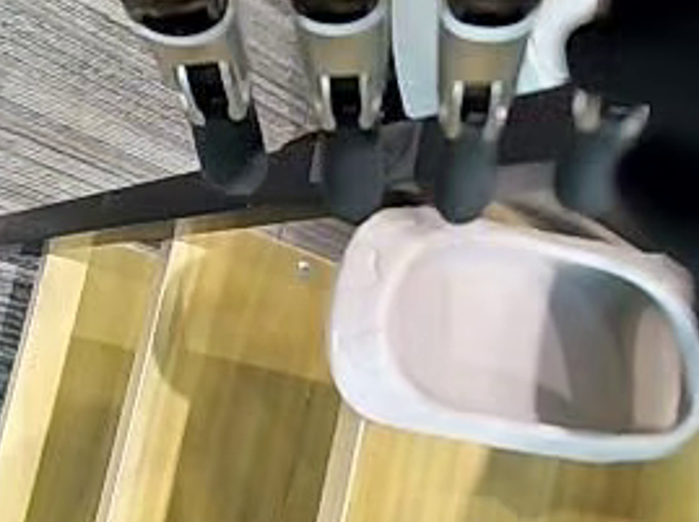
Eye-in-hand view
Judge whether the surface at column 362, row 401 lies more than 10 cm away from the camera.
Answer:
Yes.
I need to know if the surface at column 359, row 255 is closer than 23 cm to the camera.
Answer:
No.
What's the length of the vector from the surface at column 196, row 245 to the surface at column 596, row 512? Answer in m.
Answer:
Approximately 0.256 m.
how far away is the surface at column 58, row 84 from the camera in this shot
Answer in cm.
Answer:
Around 69.7 cm.
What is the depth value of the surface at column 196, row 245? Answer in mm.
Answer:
I'd say 447 mm.
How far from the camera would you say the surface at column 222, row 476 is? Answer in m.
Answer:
Its depth is about 0.452 m.
